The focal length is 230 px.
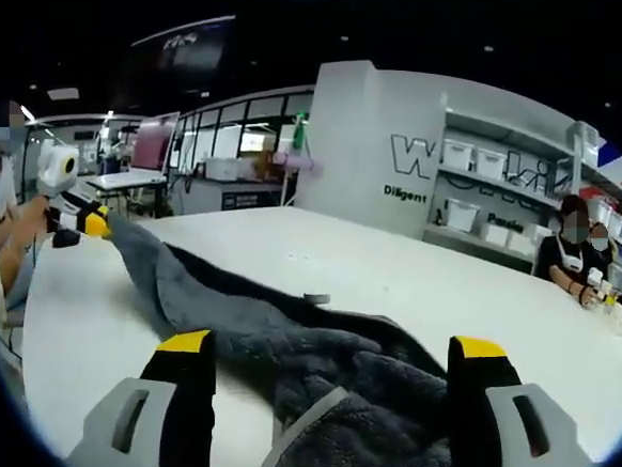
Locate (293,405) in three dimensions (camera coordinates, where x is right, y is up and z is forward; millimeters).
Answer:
(-17, -139, 145)

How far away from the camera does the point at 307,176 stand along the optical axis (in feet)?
9.72

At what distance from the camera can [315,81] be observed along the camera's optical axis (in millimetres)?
3381

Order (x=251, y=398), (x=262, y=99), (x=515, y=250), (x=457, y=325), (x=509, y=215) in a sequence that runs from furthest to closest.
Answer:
1. (x=262, y=99)
2. (x=509, y=215)
3. (x=515, y=250)
4. (x=457, y=325)
5. (x=251, y=398)

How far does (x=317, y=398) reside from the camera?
14.4 centimetres

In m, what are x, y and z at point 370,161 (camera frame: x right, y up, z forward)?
(0.716, 0.880, 2.618)

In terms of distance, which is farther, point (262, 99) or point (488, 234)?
point (262, 99)

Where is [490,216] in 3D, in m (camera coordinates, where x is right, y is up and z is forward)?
(2.010, 0.202, 1.980)

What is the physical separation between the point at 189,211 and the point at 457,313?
2.84 meters

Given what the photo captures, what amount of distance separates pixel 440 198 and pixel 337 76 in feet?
6.84

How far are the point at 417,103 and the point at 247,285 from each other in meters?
2.88

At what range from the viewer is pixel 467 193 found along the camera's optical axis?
6.864 feet

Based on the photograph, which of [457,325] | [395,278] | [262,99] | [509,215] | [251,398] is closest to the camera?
[251,398]

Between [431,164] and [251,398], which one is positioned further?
[431,164]

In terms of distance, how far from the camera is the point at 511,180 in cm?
135.5

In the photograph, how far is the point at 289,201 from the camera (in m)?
3.01

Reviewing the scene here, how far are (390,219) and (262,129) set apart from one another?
3177 millimetres

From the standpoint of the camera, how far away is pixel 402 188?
2.49 m

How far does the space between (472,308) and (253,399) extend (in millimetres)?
446

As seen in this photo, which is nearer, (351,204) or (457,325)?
(457,325)

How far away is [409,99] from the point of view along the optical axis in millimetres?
2241

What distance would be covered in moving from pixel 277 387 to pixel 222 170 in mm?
2429

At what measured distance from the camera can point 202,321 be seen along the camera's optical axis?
20.6 cm
